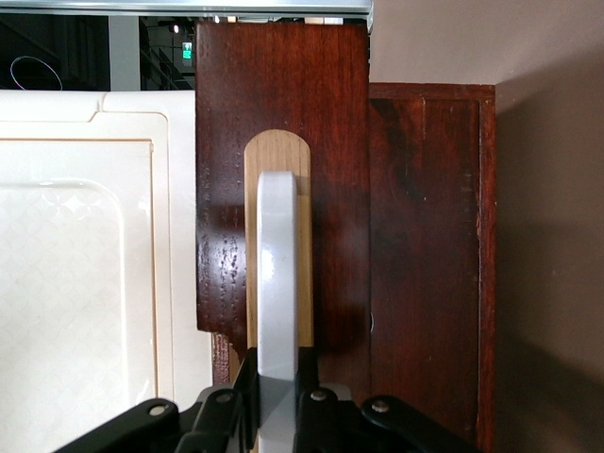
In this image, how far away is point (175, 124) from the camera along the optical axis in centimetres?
25.6

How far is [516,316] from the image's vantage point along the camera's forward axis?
0.782ft

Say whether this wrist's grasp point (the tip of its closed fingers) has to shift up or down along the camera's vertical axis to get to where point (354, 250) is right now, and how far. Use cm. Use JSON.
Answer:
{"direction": "up", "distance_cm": 4.4}

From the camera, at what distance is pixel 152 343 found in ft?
0.866

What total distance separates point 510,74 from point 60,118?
0.307 meters

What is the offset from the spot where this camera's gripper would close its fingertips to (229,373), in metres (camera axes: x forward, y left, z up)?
(0.009, 0.023, -0.015)

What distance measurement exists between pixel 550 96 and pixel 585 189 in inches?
2.34

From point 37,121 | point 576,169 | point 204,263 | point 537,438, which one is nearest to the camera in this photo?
point 204,263

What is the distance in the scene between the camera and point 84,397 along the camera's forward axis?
266 millimetres

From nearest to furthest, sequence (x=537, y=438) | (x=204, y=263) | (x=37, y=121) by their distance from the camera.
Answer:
(x=204, y=263) < (x=537, y=438) < (x=37, y=121)

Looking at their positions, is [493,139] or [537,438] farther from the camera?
[493,139]

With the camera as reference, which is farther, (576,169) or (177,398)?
(177,398)

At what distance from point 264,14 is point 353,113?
2.187 ft

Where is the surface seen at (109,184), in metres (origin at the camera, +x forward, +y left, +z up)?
(0.257, 0.138, 0.033)

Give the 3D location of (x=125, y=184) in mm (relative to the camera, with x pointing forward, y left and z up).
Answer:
(258, 127, 33)

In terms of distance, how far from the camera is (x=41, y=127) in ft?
0.827

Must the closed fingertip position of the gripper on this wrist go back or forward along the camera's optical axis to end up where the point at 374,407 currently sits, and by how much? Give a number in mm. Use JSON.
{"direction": "back", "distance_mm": 56}

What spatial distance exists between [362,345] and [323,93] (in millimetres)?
113

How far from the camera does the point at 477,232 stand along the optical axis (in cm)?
26.2

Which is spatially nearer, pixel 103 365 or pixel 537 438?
pixel 537 438

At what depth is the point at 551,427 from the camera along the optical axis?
0.683ft

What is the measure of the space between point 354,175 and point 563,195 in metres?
0.123

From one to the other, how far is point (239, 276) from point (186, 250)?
0.370 feet

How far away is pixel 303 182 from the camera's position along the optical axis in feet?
0.511

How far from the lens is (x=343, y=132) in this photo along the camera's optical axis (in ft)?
0.520

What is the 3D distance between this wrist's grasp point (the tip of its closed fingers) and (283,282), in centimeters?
4.9

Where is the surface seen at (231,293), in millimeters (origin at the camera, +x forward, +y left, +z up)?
(164, 33, -27)
